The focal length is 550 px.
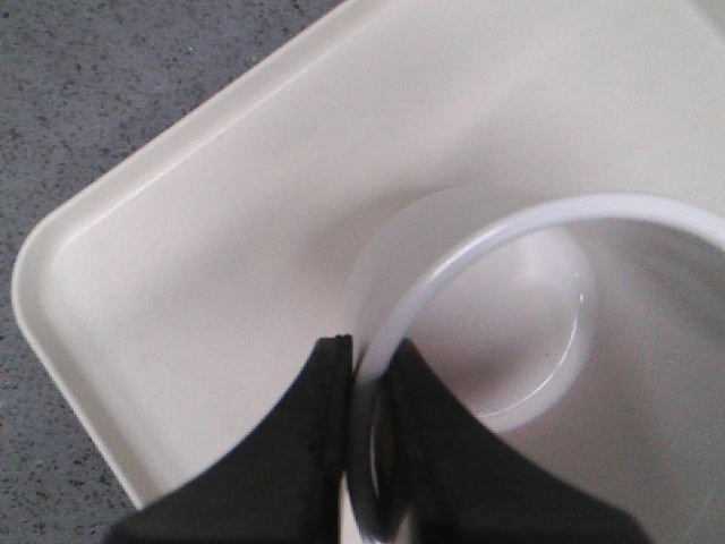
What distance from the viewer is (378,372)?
103 mm

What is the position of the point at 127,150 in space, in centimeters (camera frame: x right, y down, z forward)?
(-10.1, -4.1, 23.8)

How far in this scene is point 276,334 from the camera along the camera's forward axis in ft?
0.74

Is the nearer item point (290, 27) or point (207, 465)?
point (207, 465)

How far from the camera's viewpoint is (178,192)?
0.764 ft

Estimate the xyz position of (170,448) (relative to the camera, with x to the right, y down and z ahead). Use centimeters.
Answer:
(-7.7, 8.0, 22.2)

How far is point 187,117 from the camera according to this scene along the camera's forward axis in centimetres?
22.6

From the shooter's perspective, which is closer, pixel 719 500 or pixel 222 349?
pixel 719 500

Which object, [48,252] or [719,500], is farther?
[48,252]

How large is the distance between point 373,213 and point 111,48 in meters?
0.14

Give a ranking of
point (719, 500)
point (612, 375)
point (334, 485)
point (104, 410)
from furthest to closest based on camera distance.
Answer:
point (104, 410), point (612, 375), point (719, 500), point (334, 485)

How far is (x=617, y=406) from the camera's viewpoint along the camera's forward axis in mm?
169

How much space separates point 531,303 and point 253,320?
4.32 inches

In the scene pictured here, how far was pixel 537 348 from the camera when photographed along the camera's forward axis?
0.615 feet

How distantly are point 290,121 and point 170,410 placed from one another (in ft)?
0.42

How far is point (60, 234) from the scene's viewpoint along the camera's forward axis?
228mm

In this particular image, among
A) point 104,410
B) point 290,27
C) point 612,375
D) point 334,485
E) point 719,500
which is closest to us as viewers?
point 334,485

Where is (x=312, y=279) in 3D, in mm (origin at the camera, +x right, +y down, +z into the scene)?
(-21, 13, 228)

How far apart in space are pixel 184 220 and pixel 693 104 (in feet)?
0.71

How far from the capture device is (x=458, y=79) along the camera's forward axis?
23.5cm

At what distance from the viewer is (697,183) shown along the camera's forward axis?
228 millimetres
